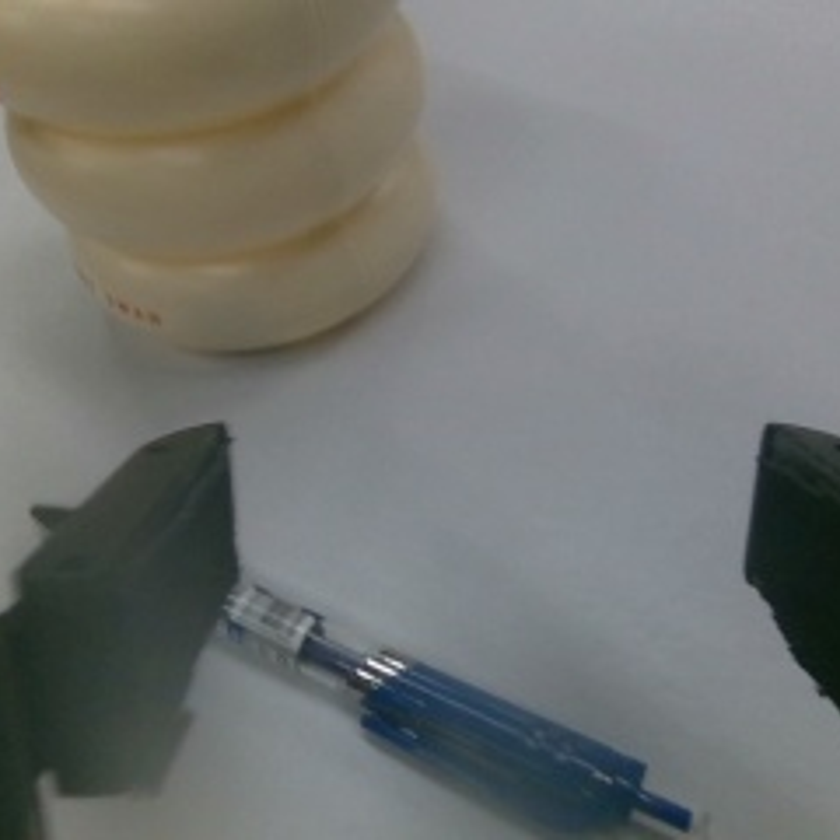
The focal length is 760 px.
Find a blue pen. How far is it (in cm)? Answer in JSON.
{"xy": [484, 743], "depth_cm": 13.3}
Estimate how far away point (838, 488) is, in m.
0.080
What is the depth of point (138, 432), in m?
0.192
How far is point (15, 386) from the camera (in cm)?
20.6
